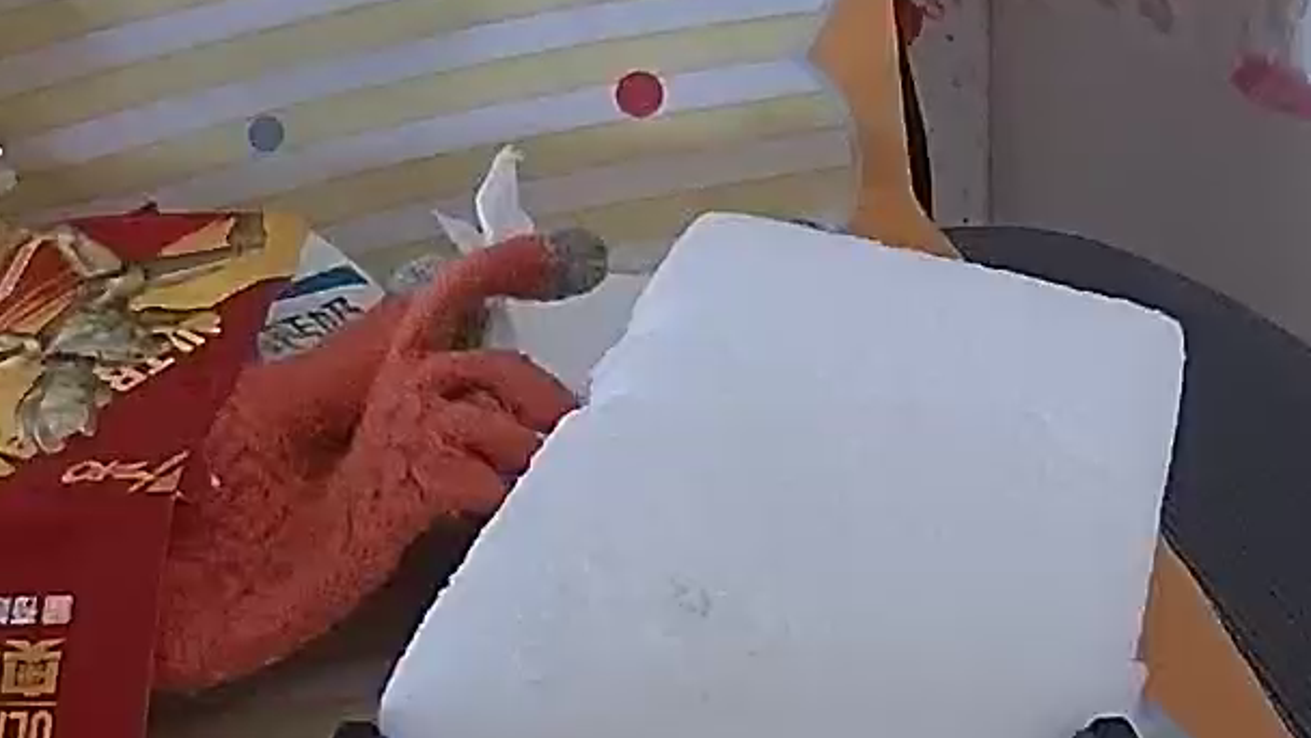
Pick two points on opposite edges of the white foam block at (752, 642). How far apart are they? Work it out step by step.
Real size ≈ 6.2 cm
Opposite edges: (458, 570), (1086, 724)
Size in the image = √((1086 − 458)² + (724 − 570)²) = 647 px
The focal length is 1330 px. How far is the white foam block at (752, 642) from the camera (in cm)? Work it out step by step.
Depth = focal length × real size ÷ size in the image = 1330 × 6.2 ÷ 647 = 12.7 cm
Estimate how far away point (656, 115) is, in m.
0.43
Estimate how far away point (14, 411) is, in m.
0.27
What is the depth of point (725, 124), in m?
0.43
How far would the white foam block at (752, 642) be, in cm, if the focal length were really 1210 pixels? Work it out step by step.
Depth = focal length × real size ÷ size in the image = 1210 × 6.2 ÷ 647 = 11.6 cm
